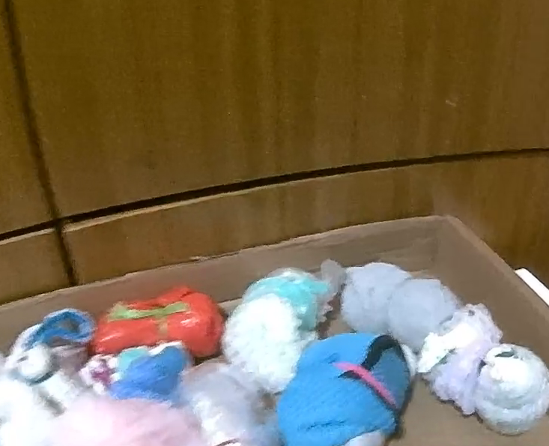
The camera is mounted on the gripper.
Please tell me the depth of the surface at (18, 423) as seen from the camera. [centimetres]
From the viewpoint of this photo, the surface at (18, 423) is 20.3 cm away.
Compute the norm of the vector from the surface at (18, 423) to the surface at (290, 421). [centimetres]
The surface at (290, 421) lies at a distance from the surface at (18, 423) of about 11.3 cm.
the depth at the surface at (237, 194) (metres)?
From the lens, the surface at (237, 194) is about 0.273 m away.
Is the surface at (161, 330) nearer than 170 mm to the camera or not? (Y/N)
N
